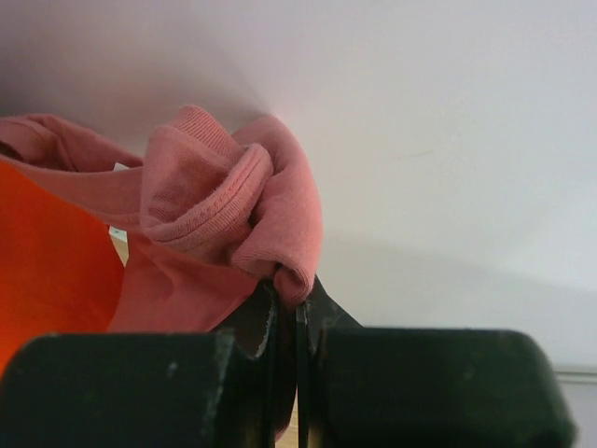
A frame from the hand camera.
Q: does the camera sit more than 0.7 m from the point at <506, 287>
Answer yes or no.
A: no
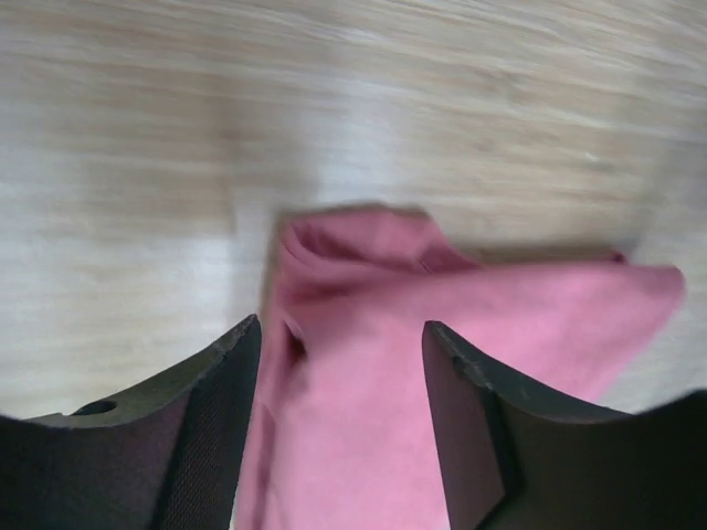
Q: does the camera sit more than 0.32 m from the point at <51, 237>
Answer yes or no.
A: no
